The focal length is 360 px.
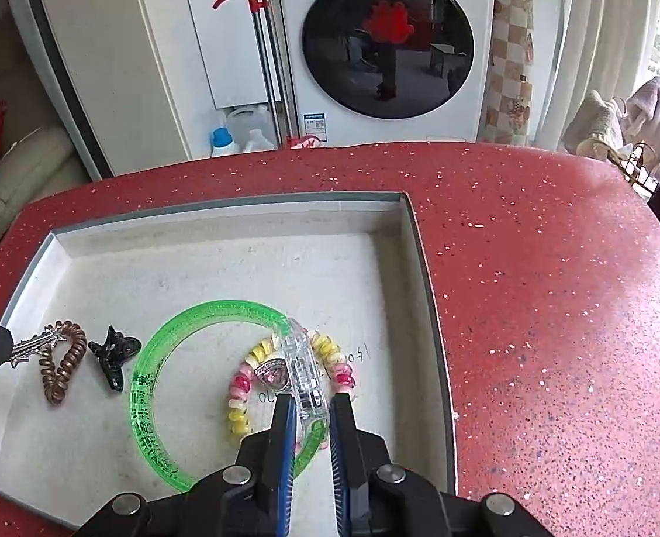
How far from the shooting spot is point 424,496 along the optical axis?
62mm

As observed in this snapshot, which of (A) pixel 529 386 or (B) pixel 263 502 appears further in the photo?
(A) pixel 529 386

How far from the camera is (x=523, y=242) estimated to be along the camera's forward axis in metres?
0.246

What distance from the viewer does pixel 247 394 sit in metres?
0.172

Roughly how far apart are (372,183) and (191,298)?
173 millimetres

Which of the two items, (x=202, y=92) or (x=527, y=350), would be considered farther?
(x=202, y=92)

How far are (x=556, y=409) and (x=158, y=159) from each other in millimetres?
1010

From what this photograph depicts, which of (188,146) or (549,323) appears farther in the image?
(188,146)

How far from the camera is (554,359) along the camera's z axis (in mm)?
182

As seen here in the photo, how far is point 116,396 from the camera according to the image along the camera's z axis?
0.176m

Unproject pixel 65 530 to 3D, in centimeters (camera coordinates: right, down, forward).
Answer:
(-15.1, 14.4, 12.0)

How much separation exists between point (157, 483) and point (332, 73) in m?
1.087

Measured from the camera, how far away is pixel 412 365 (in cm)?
18.2

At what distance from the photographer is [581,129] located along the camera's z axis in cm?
58.5

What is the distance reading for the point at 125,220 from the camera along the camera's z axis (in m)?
0.241

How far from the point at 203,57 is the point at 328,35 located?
1.278 ft

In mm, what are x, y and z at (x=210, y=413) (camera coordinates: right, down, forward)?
(-62, 75, 169)
